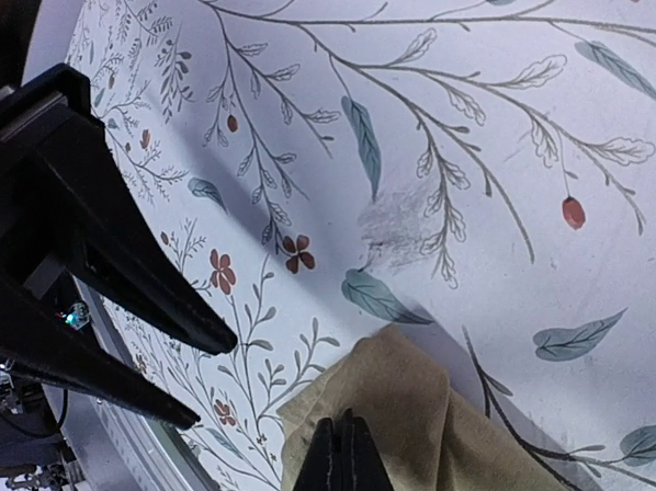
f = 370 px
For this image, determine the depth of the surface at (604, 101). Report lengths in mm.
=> About 71 millimetres
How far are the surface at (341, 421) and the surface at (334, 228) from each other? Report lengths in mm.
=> About 61 millimetres
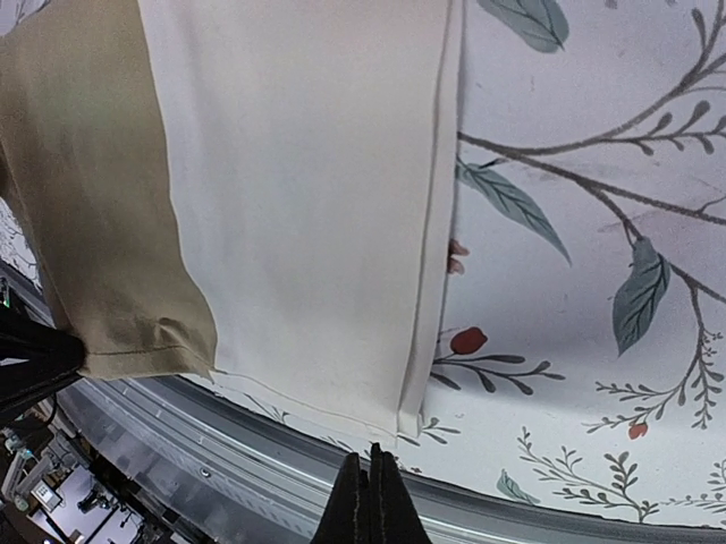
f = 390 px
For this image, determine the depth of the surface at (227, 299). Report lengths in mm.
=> About 122 millimetres
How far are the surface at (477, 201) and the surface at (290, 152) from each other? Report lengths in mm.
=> About 43 millimetres
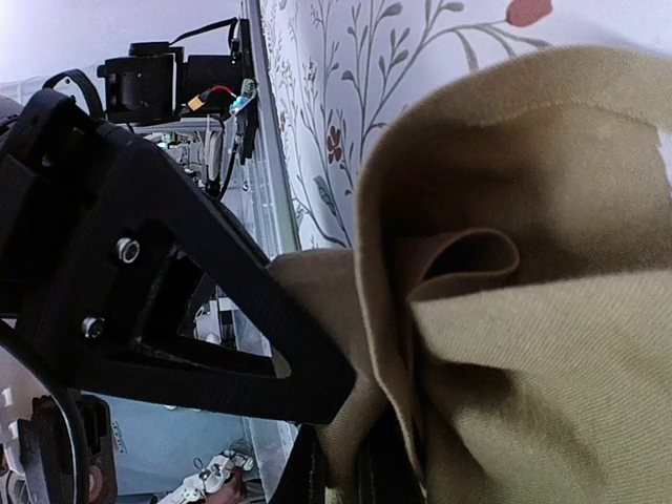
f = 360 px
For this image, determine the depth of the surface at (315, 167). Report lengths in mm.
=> About 159 millimetres
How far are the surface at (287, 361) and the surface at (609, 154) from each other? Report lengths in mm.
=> About 72 millimetres
